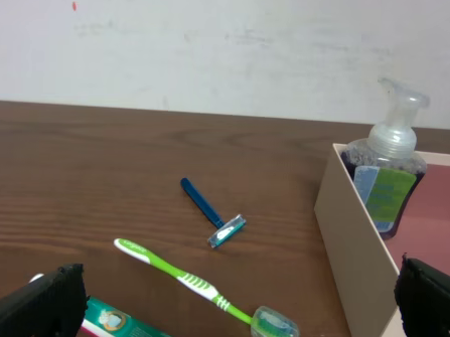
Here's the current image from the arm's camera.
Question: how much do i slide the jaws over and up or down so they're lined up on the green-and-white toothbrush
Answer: Right by 2.9 centimeters, then down by 14.3 centimeters

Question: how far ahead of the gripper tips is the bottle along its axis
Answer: 20.2 centimeters

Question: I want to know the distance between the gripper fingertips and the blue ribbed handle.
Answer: 27.6 centimeters

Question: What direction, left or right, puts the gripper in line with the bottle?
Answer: Right

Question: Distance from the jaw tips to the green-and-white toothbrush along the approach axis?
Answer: 9.1 centimeters

